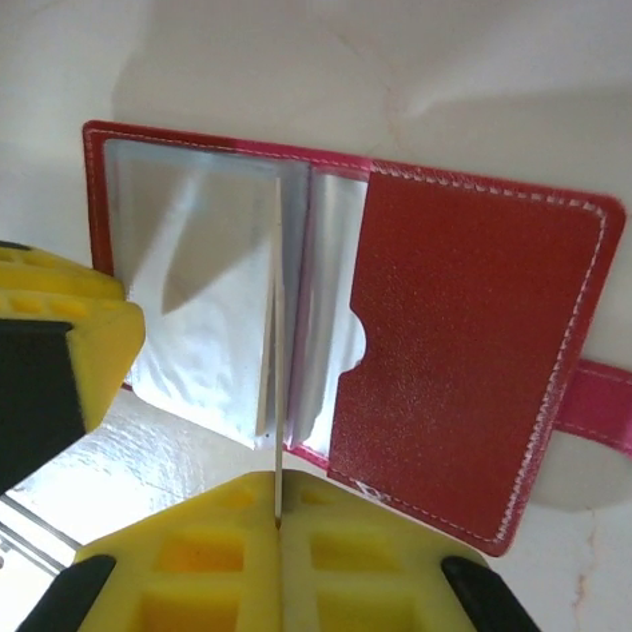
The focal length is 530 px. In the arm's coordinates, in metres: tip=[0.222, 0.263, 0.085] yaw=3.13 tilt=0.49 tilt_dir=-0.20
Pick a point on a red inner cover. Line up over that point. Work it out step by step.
Red inner cover: at (475, 352)
Where the gripper would land: (388, 354)
Gap right in the picture: about 0.022 m
Gap up in the picture: about 0.006 m
Picture right, in the arm's axes = (cos(yaw), sin(yaw)) = (cos(3.13), sin(3.13)) = (-1.000, 0.012)
Picture up, in the arm's axes = (-sin(yaw), cos(yaw)) = (-0.012, -1.000)
Move = gap right * picture right + gap up * picture up = 0.022 * (-1.000, 0.012) + 0.006 * (-0.012, -1.000) = (-0.022, -0.006) m
New position = tip + move = (0.222, 0.263) + (-0.022, -0.006) = (0.200, 0.257) m
Length of the move = sqrt((-0.022)^2 + (-0.006)^2) = 0.023 m
Already lined up (within 0.02 m)? 0.023 >= 0.02, so no
